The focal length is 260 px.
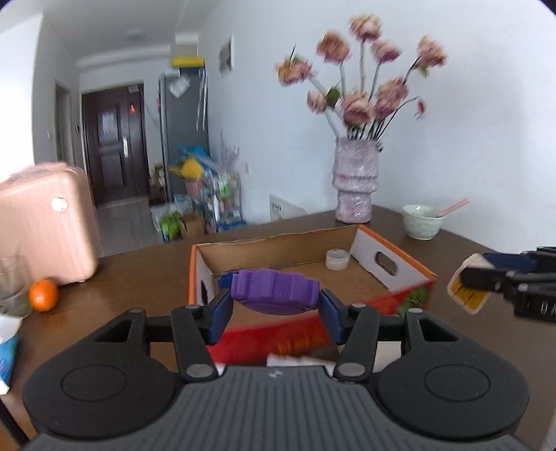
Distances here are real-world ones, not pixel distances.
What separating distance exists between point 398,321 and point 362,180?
2.086 feet

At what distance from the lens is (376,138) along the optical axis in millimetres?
663

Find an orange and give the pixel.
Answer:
(42, 295)

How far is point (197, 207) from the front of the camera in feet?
8.38

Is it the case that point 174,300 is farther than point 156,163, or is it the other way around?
point 156,163

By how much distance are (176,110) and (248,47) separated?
1415 millimetres

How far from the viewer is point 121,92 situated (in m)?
3.46

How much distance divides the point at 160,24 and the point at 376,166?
11.887 ft

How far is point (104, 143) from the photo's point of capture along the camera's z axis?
3622 mm

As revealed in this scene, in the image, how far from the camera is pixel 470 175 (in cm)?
56.5

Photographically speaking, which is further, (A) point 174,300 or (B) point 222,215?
(B) point 222,215

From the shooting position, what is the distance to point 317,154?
1231mm

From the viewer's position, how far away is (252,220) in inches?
82.61

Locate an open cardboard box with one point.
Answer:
(392,251)

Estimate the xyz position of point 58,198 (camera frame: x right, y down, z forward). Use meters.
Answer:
(-0.407, -0.062, 0.354)

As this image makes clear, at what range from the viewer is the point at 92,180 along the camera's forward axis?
3.70 metres

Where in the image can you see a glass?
[12,288]

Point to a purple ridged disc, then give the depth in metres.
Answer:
(275,290), 0.131 metres

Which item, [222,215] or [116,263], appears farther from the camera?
[222,215]

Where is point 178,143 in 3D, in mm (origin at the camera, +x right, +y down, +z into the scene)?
(-1169, -1037, 2786)

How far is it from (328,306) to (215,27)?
311.8 centimetres
